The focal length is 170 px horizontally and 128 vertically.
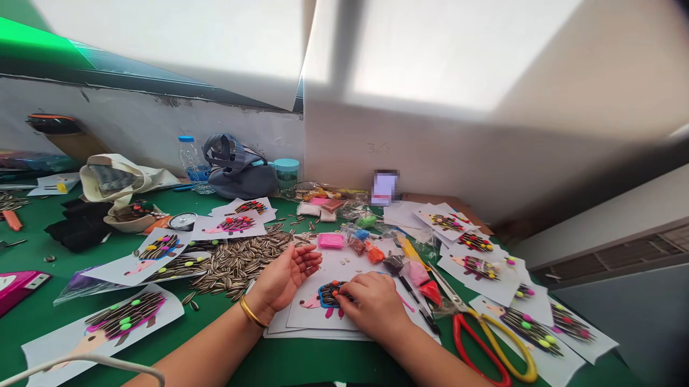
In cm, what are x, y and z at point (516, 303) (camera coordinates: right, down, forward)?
(38.0, 30.3, 36.3)

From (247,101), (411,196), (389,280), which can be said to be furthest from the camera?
(411,196)

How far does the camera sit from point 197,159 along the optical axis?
1.637 ft

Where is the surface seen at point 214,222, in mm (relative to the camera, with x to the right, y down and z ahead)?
(-308, 88, 428)

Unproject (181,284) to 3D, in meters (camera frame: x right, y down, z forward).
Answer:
(-0.297, 0.224, 0.328)

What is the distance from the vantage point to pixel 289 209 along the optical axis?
0.53 m

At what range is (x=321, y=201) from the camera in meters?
0.54

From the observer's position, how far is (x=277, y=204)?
53.6 cm

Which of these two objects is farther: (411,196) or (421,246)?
(411,196)

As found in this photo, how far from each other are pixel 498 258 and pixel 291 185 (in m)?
0.61

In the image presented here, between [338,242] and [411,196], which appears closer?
[338,242]

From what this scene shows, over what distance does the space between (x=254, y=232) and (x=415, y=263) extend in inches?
15.88

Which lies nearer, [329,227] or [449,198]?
[329,227]

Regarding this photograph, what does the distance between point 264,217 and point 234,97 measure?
40.9cm

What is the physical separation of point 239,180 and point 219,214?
14.4cm

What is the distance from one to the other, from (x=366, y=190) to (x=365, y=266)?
1.165ft

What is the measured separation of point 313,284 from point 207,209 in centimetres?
41.5

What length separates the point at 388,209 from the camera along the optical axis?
22.77 inches

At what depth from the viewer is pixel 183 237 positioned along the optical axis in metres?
0.41

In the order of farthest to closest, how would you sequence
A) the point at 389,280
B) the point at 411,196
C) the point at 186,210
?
the point at 411,196, the point at 186,210, the point at 389,280

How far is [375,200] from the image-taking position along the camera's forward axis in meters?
0.65

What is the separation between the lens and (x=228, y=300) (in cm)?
32.0

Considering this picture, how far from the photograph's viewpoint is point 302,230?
0.48m
